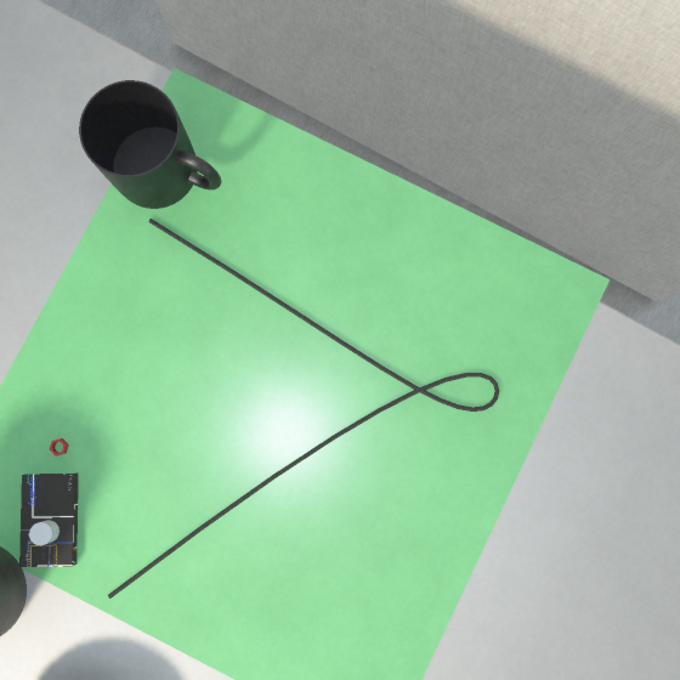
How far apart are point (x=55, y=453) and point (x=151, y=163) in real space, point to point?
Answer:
0.26 m
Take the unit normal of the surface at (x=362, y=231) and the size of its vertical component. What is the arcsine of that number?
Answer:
90 degrees
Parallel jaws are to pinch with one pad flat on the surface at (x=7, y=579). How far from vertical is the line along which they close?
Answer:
89 degrees
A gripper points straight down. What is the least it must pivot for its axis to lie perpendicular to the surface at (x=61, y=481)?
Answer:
1 degree
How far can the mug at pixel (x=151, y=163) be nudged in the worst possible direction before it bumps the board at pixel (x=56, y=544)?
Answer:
0.23 m
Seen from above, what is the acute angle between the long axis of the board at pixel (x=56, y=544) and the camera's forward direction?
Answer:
4 degrees
